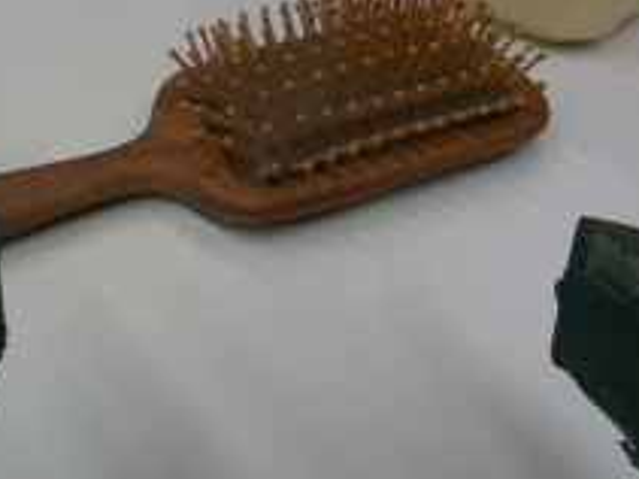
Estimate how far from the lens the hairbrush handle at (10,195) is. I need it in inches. Roughly 7 inches.
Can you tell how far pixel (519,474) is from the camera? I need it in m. It's about 0.16 metres away.
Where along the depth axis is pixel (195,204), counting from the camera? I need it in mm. I'd say 204 millimetres.
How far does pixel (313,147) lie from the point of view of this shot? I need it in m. Maybe 0.21 metres.
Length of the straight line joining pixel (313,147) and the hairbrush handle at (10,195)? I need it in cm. About 10 centimetres, straight-line.
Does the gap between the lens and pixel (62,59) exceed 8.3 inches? Yes.
